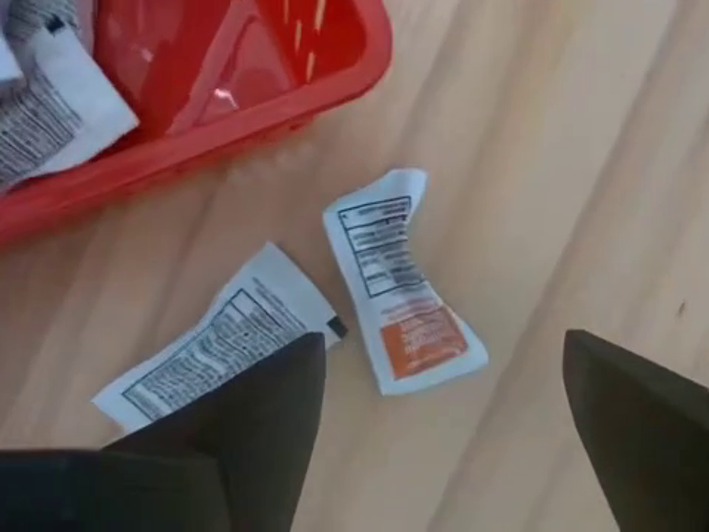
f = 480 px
What's the lateral misalignment of the white packet seen at column 423, row 345 relative to the jaws?
Left: 6 millimetres.
What's the approach distance from the fingertips to the white packet seen at column 423, row 345?
17 millimetres.
The red basket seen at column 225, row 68 sits on which side of the fingers, left or right?
Left.
By how much should the gripper move forward to bring its tips level with the red basket?
37 millimetres.
Find how much the red basket is above or below the end effector axis, per the wrist camera.
Up: 61 millimetres.
